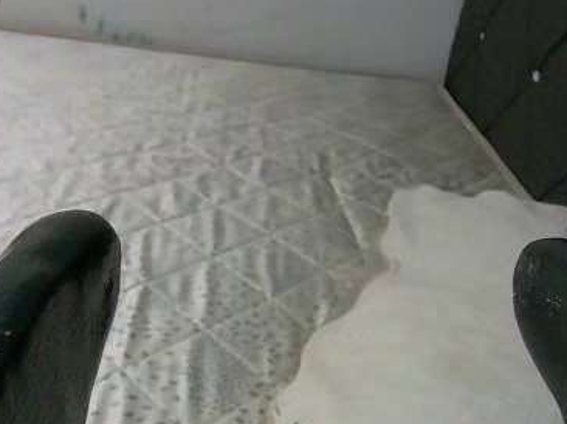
(1) What's the camera's distance to the point at (417, 386)? (in m) Tell me briefly.
Solution: About 0.409 meters from the camera.
(2) What's the camera's distance to the pillow at (462, 406)? (in m) Tell me briefly.
Solution: About 0.390 meters from the camera.
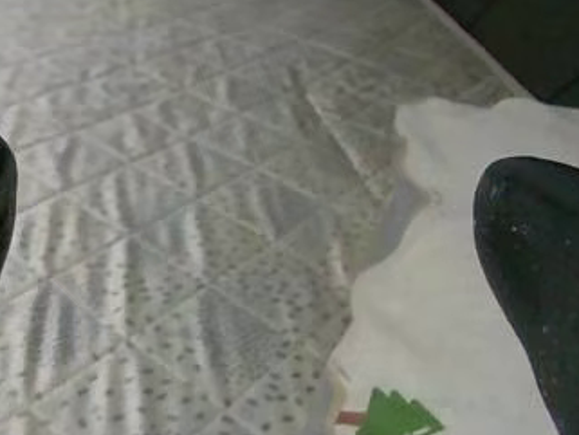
(3) What's the camera's distance to the pillow at (502, 425)? (in m) Tell me briefly.
Solution: About 0.401 meters from the camera.
(4) What's the camera's distance to the point at (217, 387)? (in m) Tell me briefly.
Solution: About 0.566 meters from the camera.
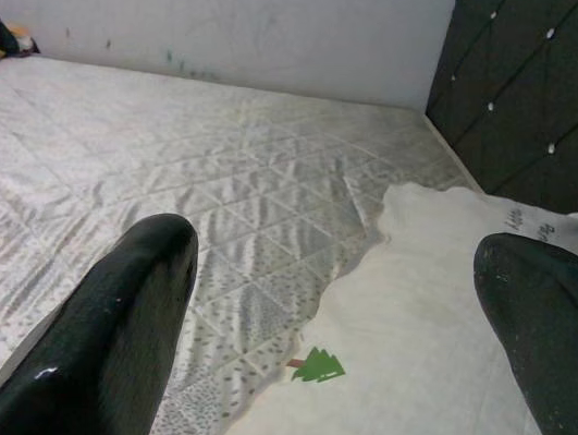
(5) What's the camera's distance to the pillow at (427, 395)? (in m) Tell me briefly.
Solution: About 0.340 meters from the camera.
(6) What's the camera's distance to the point at (401, 255)? (in m) Tell me briefly.
Solution: About 0.500 meters from the camera.
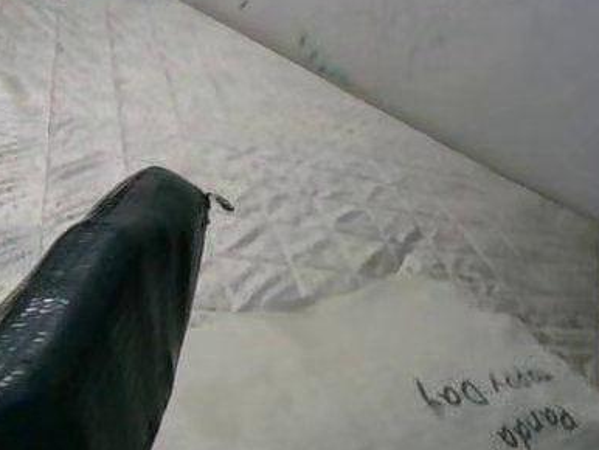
(7) What's the camera's distance to the point at (359, 393)? (in m) Tell me briefly.
Solution: About 0.418 meters from the camera.
(8) What's the camera's distance to the point at (438, 373)? (in m) Tell me briefly.
Solution: About 0.459 meters from the camera.
